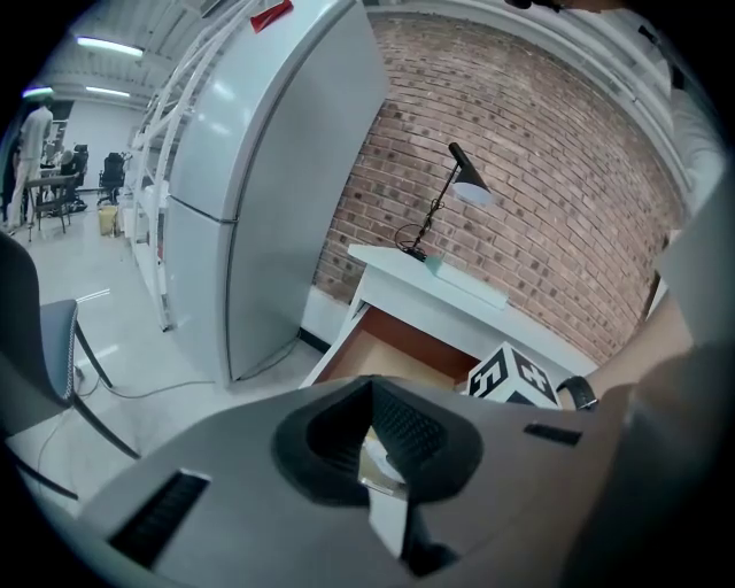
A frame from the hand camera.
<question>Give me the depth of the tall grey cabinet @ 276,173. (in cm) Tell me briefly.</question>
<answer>The tall grey cabinet @ 276,173 sits about 38.7cm away.</answer>
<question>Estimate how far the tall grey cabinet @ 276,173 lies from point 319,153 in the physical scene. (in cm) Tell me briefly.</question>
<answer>Around 19.3cm, point to point.</answer>
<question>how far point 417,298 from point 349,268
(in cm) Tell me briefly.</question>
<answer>That's roughly 64.7cm.</answer>
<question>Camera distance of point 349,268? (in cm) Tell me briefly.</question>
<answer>89.3cm, roughly.</answer>
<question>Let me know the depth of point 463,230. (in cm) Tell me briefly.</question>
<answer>It's 69.6cm away.</answer>
